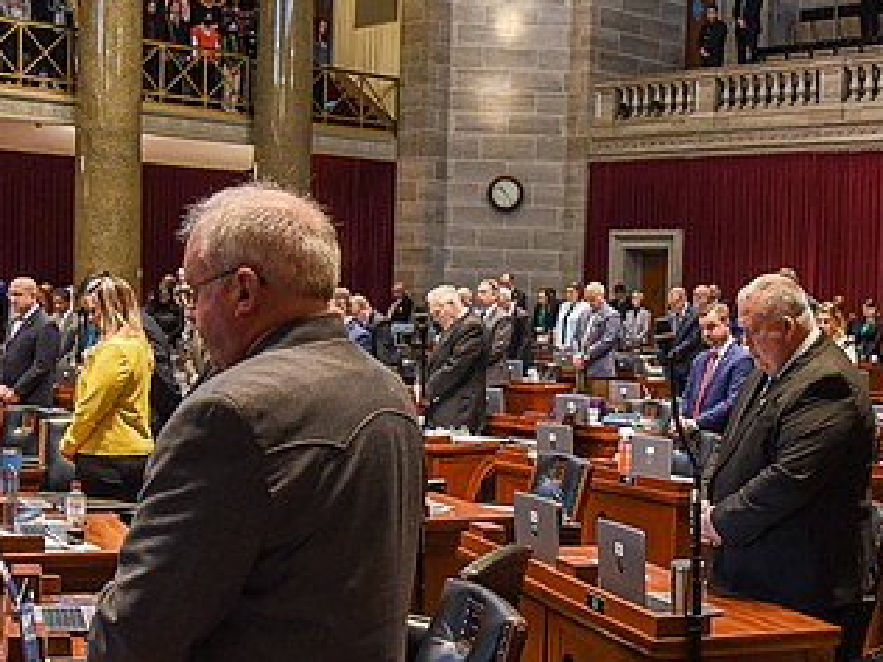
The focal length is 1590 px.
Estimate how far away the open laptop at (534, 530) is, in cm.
429.7
